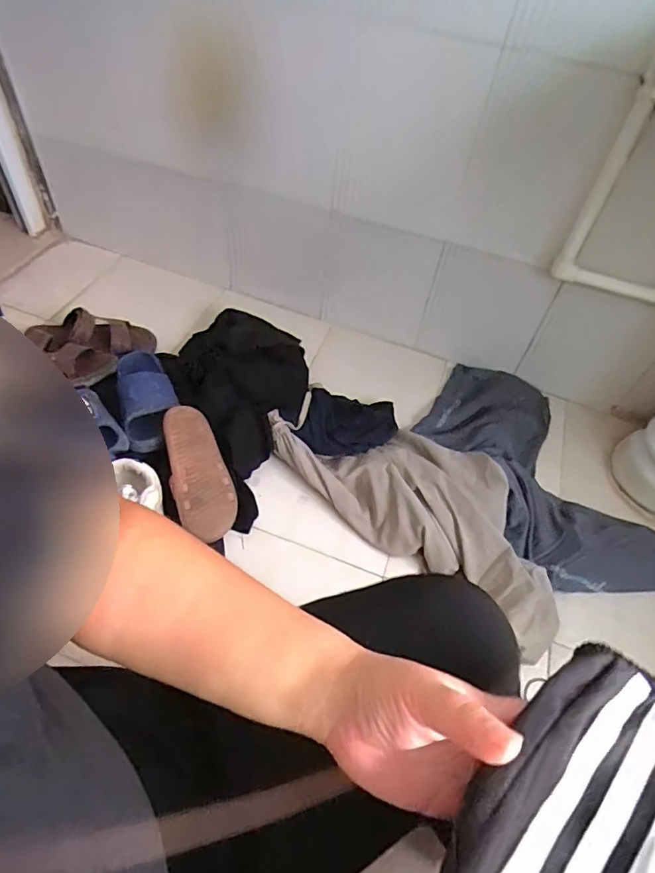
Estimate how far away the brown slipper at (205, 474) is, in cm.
89.9
